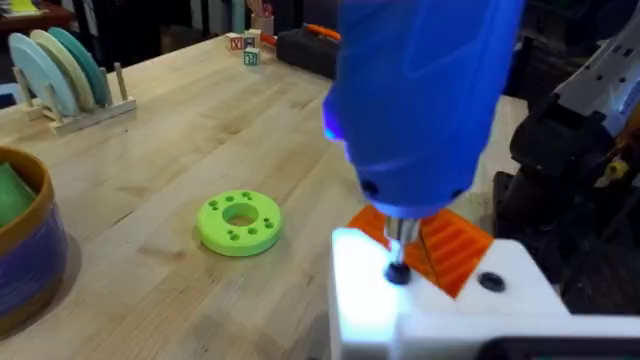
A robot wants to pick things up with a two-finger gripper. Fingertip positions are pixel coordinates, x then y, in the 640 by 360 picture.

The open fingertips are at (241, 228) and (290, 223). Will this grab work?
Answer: Yes

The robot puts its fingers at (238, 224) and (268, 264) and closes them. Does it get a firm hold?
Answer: Yes

